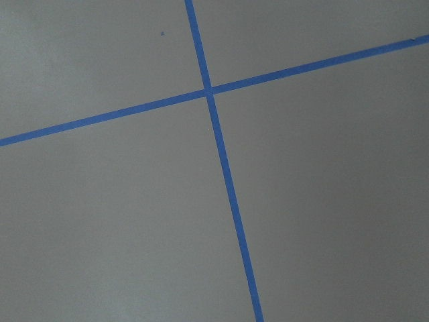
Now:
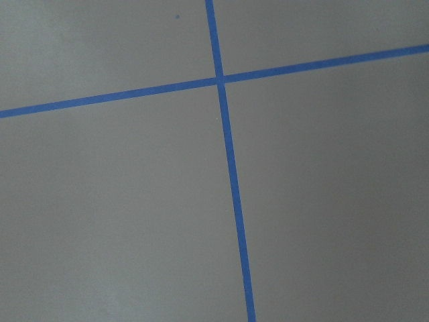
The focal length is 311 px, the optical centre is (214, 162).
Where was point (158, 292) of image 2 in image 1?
[165, 304]
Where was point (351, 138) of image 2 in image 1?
[343, 138]
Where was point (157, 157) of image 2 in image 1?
[153, 173]
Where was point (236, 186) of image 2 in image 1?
[234, 194]
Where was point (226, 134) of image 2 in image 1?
[219, 144]
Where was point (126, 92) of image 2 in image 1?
[118, 111]
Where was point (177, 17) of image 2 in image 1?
[162, 33]
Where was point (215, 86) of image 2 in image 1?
[204, 98]
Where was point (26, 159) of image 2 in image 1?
[27, 184]
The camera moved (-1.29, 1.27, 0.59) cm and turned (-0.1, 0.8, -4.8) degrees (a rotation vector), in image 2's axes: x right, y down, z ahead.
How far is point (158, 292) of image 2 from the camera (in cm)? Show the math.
Match in image 1: (165, 304)
Lens distortion: small
With the camera's turn undone = (165, 304) rotated by (0.1, -0.8, 4.8) degrees = (149, 299)
Disparity in x = 149 - 158 = -9 px, too small to triangulate
Depth by eye ≈ 41.0 cm
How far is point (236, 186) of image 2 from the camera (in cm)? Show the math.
Match in image 1: (234, 194)
Lens distortion: small
With the camera's turn undone = (234, 194) rotated by (0.1, -0.8, 4.8) degrees = (227, 195)
Disparity in x = 227 - 236 = -9 px, too small to triangulate
Depth by eye ≈ 40.3 cm
